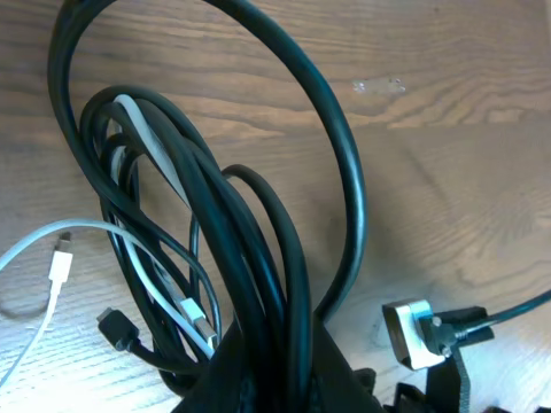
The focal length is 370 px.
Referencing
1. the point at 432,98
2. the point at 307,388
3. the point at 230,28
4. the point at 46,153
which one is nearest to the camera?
the point at 307,388

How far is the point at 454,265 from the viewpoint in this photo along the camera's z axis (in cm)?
45.9

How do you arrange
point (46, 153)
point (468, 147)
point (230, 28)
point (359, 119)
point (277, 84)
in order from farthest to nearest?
point (468, 147) > point (359, 119) > point (277, 84) > point (230, 28) > point (46, 153)

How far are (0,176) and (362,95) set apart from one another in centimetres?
31.2

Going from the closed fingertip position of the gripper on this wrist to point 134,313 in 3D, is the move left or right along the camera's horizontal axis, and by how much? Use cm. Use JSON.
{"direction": "left", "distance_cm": 9.3}

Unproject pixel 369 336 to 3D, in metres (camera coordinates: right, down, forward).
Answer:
(0.093, 0.129, 0.368)

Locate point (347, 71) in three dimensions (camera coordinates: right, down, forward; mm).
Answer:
(71, -133, 368)

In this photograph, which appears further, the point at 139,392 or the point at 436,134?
the point at 436,134

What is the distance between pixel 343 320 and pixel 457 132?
11.66 inches

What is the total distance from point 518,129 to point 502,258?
0.703ft

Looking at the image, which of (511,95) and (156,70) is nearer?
(156,70)

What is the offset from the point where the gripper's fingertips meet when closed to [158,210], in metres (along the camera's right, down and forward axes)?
(-0.080, -0.031, 0.163)

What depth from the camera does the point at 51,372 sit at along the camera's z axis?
0.218 m

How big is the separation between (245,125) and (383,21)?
0.225 meters

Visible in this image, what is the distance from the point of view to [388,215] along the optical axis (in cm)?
39.3

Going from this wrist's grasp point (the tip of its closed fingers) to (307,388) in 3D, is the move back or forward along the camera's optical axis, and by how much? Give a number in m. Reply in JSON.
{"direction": "back", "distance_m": 0.025}

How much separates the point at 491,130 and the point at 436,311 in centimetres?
28.2

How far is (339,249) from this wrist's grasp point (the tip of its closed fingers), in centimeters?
26.2

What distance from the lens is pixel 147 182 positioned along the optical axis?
0.254 meters

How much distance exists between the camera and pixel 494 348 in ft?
1.670

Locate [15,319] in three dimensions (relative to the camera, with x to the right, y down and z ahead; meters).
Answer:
(-0.147, 0.064, 0.210)

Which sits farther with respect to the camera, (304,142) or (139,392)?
(304,142)

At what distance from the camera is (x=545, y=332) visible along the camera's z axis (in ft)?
2.005

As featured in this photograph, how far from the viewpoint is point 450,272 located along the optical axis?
45.5 cm

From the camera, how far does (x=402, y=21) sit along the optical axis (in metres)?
0.423

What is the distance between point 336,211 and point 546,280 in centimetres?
49.6

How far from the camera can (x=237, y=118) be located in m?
0.296
